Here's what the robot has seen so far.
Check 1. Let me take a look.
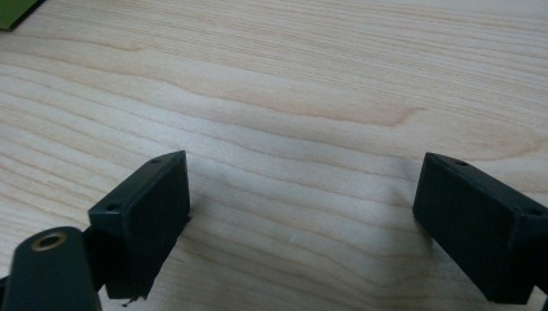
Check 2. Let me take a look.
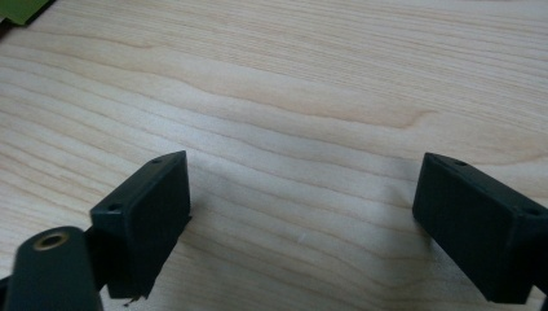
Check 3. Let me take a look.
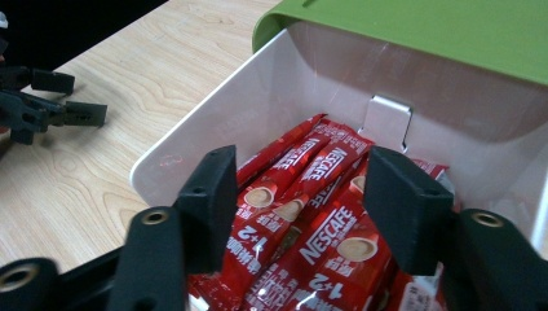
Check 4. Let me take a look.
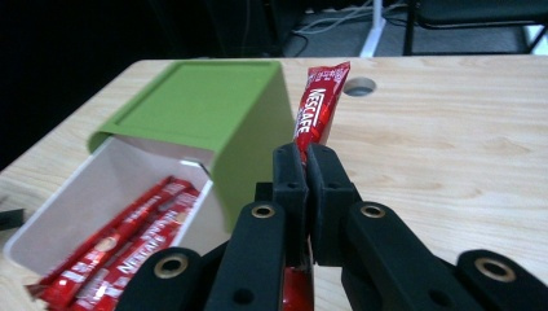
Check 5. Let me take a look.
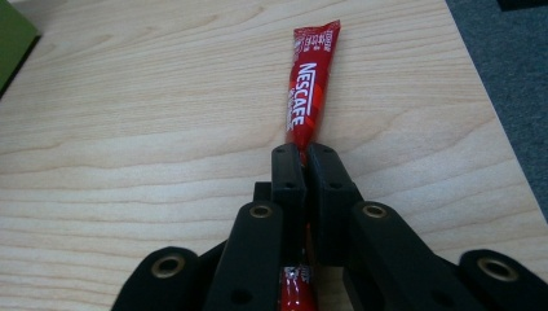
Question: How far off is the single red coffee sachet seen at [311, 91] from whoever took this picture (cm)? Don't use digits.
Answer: Eleven centimetres

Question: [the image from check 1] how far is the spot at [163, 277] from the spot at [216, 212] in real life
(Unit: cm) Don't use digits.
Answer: Three centimetres

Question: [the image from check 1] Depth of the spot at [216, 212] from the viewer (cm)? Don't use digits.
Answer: Ten centimetres

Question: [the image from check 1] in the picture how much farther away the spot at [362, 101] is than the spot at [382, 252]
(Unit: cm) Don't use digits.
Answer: Three centimetres

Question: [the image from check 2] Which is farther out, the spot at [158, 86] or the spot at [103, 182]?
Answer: The spot at [158, 86]

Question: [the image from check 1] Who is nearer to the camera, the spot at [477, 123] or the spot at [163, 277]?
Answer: The spot at [163, 277]

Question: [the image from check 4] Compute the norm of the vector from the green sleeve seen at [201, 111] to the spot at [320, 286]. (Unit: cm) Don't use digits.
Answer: Eighteen centimetres

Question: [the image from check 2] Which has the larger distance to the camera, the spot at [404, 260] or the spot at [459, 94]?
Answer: The spot at [459, 94]

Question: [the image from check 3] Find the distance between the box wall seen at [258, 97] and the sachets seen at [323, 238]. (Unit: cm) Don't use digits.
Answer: Nine centimetres

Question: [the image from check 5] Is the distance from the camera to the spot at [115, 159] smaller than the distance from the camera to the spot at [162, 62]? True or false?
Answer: True

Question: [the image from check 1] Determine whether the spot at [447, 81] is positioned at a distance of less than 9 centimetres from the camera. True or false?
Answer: False

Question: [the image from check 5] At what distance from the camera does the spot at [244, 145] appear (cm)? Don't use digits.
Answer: Fourteen centimetres

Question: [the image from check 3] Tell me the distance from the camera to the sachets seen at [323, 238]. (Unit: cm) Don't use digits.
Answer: Thirteen centimetres

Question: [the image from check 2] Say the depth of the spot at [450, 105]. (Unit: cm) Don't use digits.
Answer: Twelve centimetres

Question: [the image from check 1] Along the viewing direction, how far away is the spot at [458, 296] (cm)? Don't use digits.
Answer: Nine centimetres

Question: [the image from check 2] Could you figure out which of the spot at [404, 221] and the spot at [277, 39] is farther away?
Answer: The spot at [277, 39]

